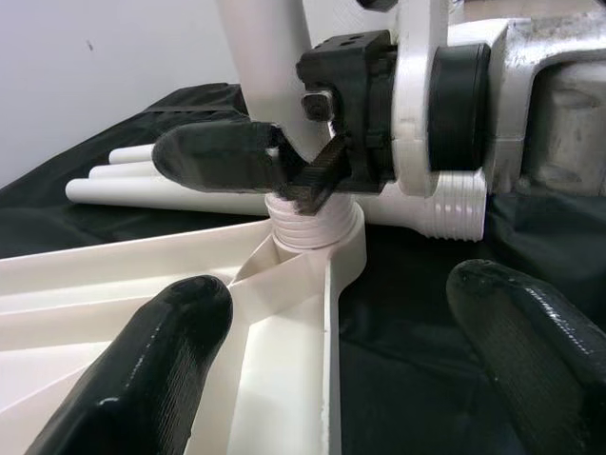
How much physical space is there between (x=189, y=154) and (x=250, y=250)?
107mm

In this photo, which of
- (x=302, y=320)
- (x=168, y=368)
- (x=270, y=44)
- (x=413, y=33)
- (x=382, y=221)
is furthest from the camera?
(x=382, y=221)

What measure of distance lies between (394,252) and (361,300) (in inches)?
1.73

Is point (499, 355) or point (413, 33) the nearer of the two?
point (499, 355)

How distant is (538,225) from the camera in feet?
0.798

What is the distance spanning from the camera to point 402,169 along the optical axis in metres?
0.137

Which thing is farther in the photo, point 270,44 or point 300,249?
point 300,249

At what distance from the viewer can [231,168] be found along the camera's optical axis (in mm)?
146

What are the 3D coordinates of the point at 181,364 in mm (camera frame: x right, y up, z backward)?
(-22, -25, -69)

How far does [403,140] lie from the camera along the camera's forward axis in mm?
128

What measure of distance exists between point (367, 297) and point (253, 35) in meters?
0.154

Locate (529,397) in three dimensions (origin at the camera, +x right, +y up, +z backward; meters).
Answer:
(0.042, -0.031, -0.069)

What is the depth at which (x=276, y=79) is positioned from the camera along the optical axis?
6.53 inches

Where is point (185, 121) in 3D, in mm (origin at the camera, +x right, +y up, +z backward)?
(-165, 148, -536)

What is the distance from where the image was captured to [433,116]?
0.123 m

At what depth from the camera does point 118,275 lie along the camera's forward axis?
265 millimetres

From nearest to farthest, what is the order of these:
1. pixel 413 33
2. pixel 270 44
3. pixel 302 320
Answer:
pixel 413 33 → pixel 270 44 → pixel 302 320

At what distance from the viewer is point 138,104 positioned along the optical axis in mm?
632

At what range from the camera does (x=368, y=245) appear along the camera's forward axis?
26.2 centimetres

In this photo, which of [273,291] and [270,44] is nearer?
[270,44]

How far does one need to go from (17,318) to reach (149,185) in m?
0.139

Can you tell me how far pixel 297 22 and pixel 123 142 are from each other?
42.4 centimetres

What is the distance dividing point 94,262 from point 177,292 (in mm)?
212
